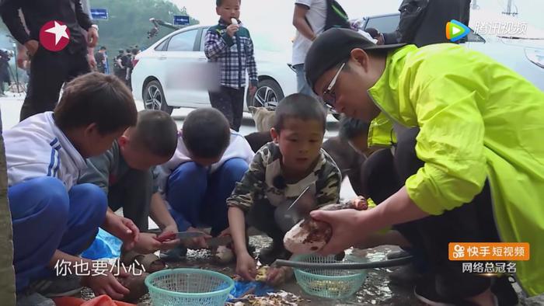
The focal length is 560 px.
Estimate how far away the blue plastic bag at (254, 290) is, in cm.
201.6
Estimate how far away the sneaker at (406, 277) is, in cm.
206.8
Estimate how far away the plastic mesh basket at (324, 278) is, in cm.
194.9
